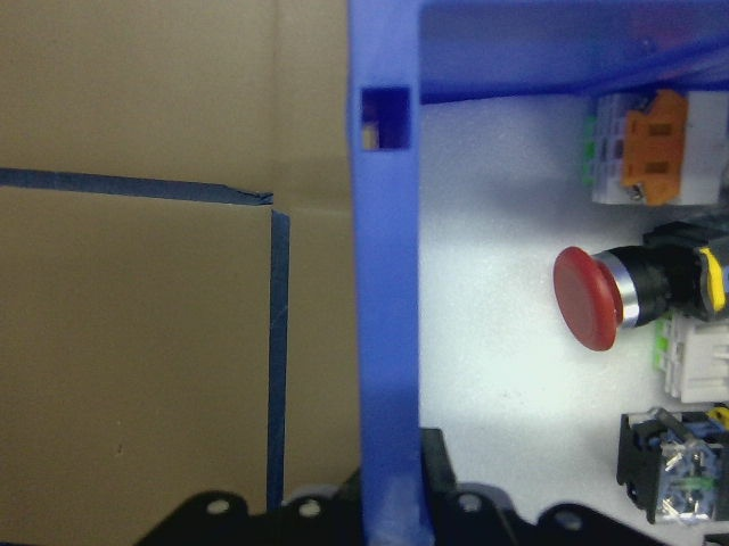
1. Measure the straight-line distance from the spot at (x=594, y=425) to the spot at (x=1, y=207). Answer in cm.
32.3 centimetres
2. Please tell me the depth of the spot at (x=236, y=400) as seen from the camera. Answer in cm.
30.9 centimetres
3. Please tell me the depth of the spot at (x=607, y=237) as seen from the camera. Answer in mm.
214 millimetres
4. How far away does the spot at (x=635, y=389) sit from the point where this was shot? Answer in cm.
22.7 centimetres
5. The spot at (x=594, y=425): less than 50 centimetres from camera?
yes
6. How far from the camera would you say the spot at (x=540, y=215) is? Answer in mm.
213 millimetres
